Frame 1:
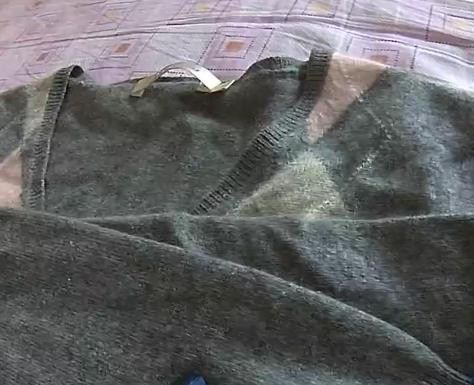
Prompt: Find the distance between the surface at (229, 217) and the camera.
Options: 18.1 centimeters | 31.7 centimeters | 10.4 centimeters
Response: 18.1 centimeters

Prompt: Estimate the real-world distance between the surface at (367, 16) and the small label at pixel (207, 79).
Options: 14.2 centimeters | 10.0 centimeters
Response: 10.0 centimeters

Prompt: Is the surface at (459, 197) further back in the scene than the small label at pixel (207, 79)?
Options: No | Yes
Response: No

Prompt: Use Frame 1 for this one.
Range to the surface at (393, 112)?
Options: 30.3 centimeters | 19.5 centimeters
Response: 19.5 centimeters

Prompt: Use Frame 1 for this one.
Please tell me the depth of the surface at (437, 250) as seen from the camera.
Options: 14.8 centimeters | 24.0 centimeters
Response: 14.8 centimeters

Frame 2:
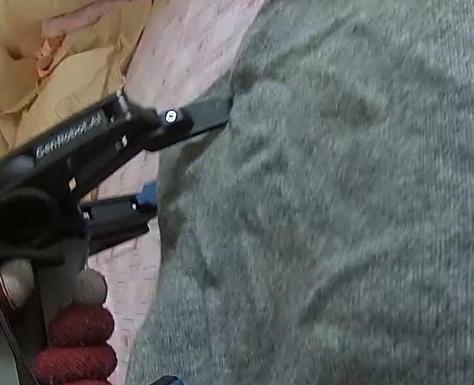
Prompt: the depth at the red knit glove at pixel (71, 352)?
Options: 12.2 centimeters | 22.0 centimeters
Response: 22.0 centimeters

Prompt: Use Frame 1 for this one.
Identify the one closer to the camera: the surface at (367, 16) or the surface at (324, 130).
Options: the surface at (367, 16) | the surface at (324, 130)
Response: the surface at (324, 130)

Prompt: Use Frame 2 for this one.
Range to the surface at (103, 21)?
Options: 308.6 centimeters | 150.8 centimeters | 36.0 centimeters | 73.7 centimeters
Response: 73.7 centimeters

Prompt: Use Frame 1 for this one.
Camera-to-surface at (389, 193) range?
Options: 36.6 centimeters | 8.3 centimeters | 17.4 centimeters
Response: 17.4 centimeters

